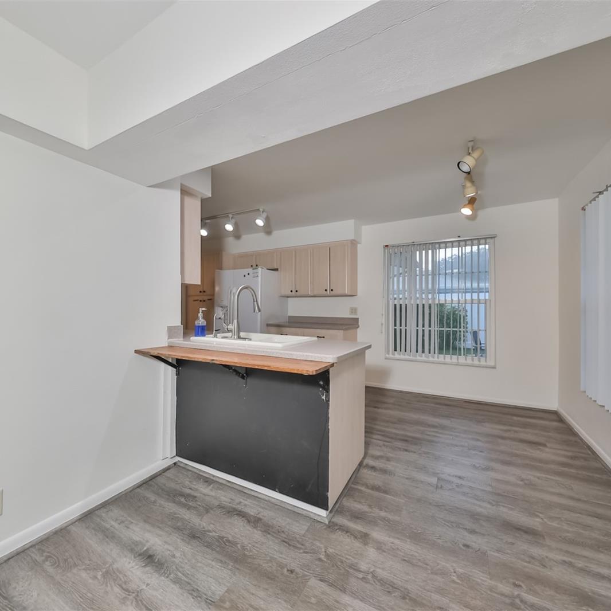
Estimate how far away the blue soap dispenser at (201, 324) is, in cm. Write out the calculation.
Edge pixels: (200, 307), (200, 337)
True size ≈ 25.0 cm
Size in the image = 337 − 307 = 30 px
Focal length ≈ 310 px
Distance = focal length × true size / size in the image = 310 × 25.0 / 30 = 258.3 cm
